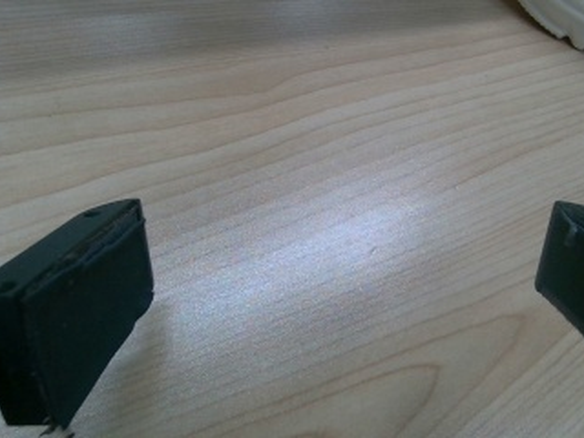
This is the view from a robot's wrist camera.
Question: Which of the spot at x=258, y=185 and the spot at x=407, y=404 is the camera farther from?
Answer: the spot at x=258, y=185

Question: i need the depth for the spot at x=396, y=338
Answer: 12.2 centimetres

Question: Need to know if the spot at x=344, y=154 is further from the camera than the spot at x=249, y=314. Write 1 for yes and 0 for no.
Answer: 1

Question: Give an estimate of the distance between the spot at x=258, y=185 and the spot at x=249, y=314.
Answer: 4.6 centimetres

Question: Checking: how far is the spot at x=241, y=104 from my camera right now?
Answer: 15.8 centimetres

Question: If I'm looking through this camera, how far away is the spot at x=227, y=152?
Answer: 14.6 centimetres

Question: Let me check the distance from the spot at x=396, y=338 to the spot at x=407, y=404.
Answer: 1.9 centimetres

